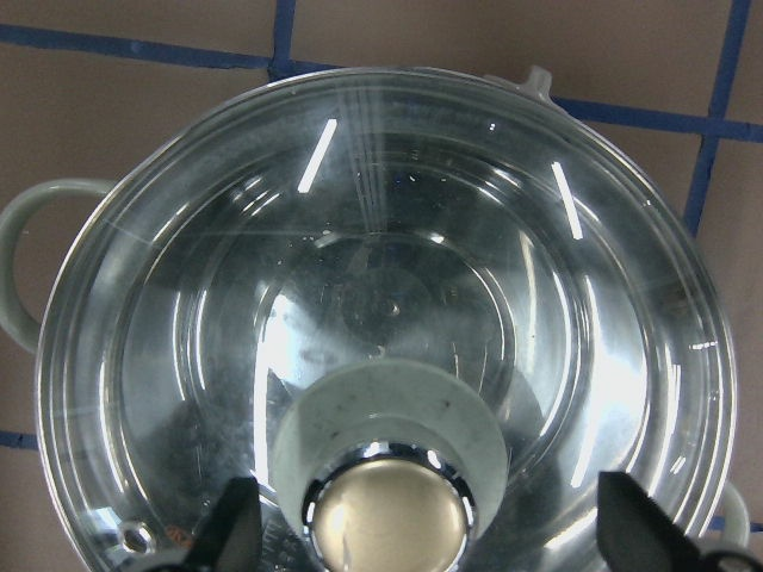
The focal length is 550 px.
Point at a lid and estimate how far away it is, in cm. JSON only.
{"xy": [509, 292], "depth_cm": 27.3}
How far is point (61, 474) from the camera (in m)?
0.194
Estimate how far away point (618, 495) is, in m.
0.132
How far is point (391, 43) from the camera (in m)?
0.298
